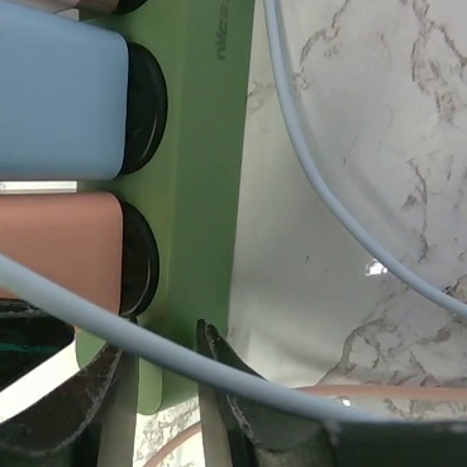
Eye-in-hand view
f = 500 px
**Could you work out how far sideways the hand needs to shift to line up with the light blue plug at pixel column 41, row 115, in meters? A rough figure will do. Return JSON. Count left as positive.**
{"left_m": 0.03}

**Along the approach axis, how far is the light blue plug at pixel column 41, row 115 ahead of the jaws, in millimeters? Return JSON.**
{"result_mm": 22}

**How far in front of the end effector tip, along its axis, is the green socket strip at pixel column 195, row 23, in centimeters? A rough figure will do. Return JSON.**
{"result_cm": 5}

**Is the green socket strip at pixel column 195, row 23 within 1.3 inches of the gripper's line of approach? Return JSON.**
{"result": false}

